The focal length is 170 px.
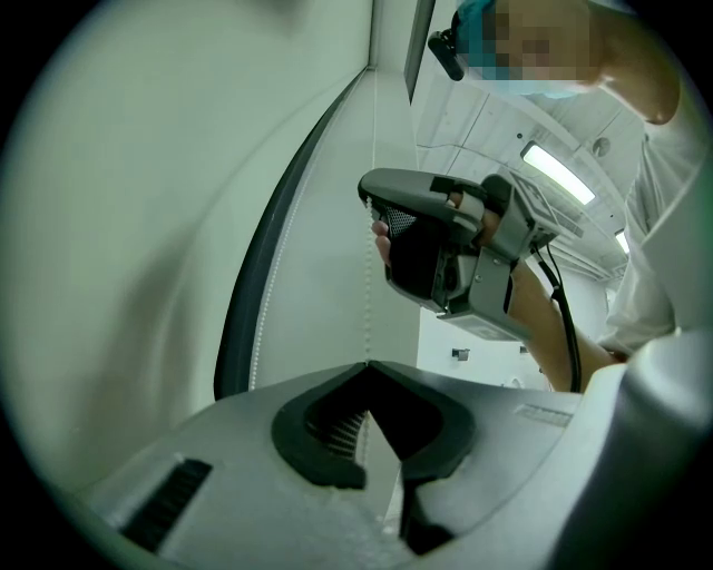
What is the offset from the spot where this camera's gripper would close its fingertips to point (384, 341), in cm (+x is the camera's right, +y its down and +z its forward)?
(2.6, 2.3, 10.3)

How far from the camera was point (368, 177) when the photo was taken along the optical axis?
12.8 cm

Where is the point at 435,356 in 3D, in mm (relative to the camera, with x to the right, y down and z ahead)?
(789, 763, 1578)

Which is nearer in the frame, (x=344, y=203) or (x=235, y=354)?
(x=235, y=354)

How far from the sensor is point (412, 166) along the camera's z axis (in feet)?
0.968

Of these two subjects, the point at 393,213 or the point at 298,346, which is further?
the point at 298,346

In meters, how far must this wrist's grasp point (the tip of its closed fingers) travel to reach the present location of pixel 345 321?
0.112

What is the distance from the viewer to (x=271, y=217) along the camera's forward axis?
0.220 meters

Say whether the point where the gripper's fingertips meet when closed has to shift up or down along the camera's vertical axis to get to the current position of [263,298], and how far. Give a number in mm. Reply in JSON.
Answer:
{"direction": "up", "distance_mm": 31}

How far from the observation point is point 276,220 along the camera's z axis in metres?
0.233

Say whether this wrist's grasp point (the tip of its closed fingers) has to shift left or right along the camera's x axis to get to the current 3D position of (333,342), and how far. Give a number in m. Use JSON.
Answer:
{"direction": "left", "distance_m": 0.041}

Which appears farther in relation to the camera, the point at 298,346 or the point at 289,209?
the point at 289,209

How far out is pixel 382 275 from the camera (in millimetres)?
235

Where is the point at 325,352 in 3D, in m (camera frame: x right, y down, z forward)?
(-0.043, 0.090, 0.208)

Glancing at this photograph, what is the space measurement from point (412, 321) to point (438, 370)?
1738mm

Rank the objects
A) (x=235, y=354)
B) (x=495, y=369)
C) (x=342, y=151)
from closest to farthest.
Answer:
(x=235, y=354), (x=342, y=151), (x=495, y=369)

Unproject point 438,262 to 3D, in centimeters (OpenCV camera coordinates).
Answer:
(6.9, -1.9, 13.8)

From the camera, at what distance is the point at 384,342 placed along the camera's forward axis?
0.212 metres

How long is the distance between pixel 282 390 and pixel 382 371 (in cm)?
5.8

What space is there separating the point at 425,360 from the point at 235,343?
1.770 meters

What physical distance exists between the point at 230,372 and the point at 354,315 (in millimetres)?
181

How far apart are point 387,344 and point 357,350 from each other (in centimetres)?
4.0

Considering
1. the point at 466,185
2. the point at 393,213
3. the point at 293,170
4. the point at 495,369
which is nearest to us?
the point at 466,185

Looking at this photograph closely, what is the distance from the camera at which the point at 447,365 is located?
154.8cm

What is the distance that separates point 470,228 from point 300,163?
1.003ft

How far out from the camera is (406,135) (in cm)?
32.6

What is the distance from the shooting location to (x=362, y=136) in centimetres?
32.1
